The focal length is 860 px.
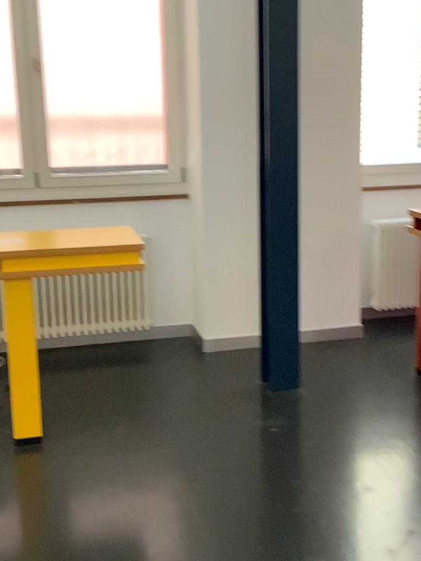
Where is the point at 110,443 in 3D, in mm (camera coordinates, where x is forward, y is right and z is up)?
(3846, -442, -717)

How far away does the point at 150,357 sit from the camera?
16.4 ft

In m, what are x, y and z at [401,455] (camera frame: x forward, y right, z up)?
(3.65, 0.81, -0.74)

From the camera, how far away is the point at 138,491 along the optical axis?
3390mm

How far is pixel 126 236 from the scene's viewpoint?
3.91 metres

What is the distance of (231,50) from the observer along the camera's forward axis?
4.82 m

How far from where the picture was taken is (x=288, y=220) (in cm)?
429

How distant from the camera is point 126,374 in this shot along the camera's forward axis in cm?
475

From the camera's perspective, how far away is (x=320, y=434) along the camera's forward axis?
388 cm

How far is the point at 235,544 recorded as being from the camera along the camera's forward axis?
2.99 m

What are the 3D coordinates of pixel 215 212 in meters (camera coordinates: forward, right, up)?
(4.99, 0.03, 0.40)

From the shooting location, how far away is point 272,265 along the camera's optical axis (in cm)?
436
